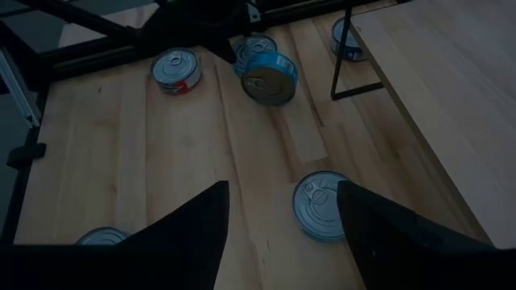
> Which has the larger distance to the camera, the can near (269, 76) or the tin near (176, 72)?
tin
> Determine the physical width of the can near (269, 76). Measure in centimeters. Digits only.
7.9
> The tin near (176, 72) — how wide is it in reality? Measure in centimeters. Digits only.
8.0
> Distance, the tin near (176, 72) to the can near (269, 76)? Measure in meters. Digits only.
0.182
